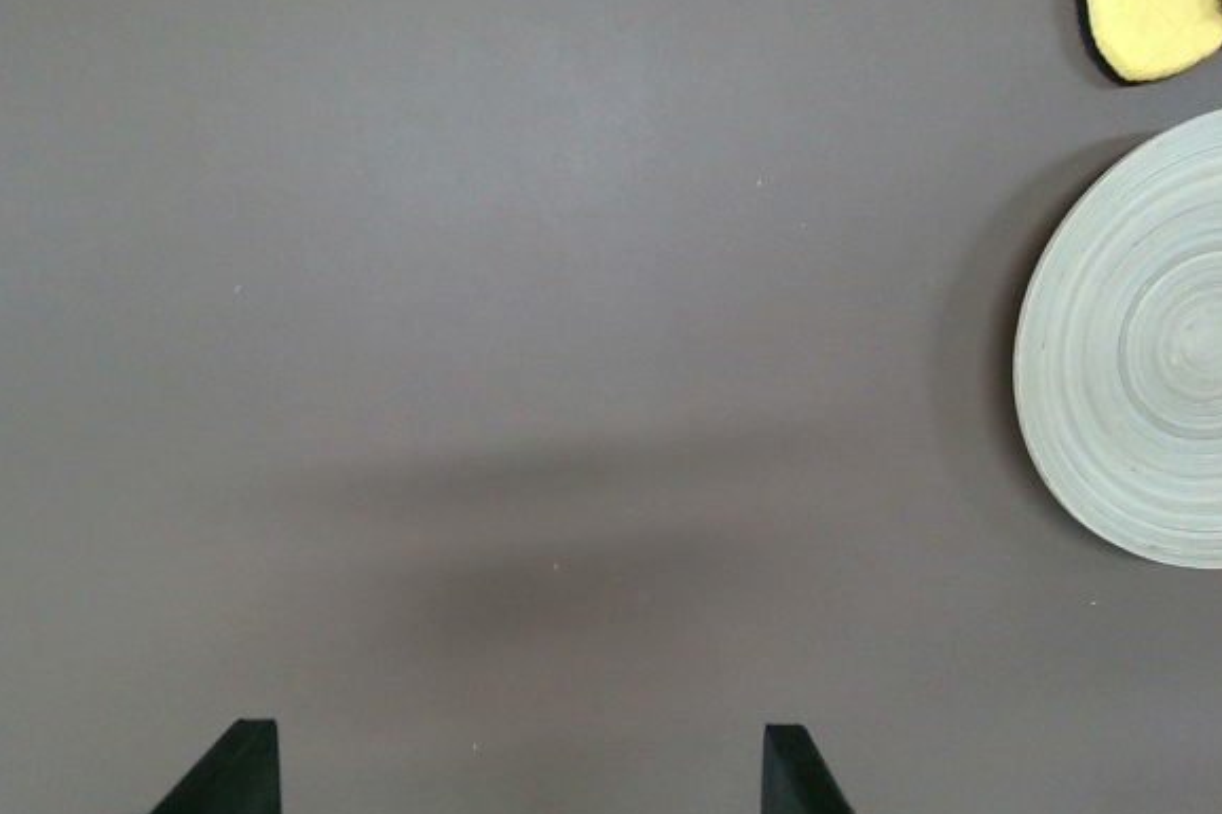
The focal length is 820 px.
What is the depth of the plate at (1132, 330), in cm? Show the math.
Actual span ≈ 25.7 cm
Opposite edges: (1131, 155), (1131, 550)
Apparent span = 550 - 155 = 395 px
Distance from the camera = focal length × actual span / apparent span = 820 × 25.7 / 395 = 53.4 cm
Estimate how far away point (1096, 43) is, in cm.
50.2
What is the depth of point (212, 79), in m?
0.504
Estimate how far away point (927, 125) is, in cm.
52.0
